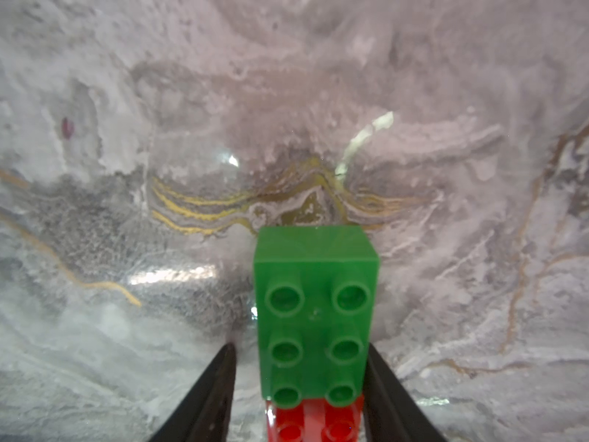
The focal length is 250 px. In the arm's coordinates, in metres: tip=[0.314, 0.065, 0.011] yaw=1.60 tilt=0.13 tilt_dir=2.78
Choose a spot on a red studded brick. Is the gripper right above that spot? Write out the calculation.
Red studded brick: at (313, 423)
Spot straight below the gripper: (296, 357)
Gap right in the picture ≈ 0.005 m
Gap up in the picture ≈ -0.008 m
Picture right, in the arm's axes = (cos(yaw), sin(yaw)) = (cos(1.60), sin(1.60)) = (-0.029, 1.000)
Picture up, in the arm's axes = (-sin(yaw), cos(yaw)) = (-1.000, -0.029)
Move = gap right × picture right + gap up × picture up = 0.005 × (-0.029, 1.000) + (-0.008) × (-1.000, -0.029) = (0.008, 0.005) m
New position = tip + move = (0.314, 0.065) + (0.008, 0.005) = (0.322, 0.070) m
Length of the move = √(0.008² + 0.005²) = 0.009 m
Lined up (within 0.02 m)? 0.009 < 0.02, so yes
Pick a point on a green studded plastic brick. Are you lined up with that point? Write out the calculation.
Green studded plastic brick: at (315, 305)
Spot straight below the gripper: (296, 357)
Gap right in the picture ≈ 0.004 m
Gap up in the picture ≈ 0.037 m
Picture right, in the arm's axes = (cos(yaw), sin(yaw)) = (cos(1.60), sin(1.60)) = (-0.029, 1.000)
Picture up, in the arm's axes = (-sin(yaw), cos(yaw)) = (-1.000, -0.029)
Move = gap right × picture right + gap up × picture up = 0.004 × (-0.029, 1.000) + 0.037 × (-1.000, -0.029) = (-0.037, 0.003) m
New position = tip + move = (0.314, 0.065) + (-0.037, 0.003) = (0.277, 0.068) m
Length of the move = √((-0.037)² + 0.003²) = 0.037 m
Lined up (within 0.02 m)? 0.037 ≥ 0.02, so no
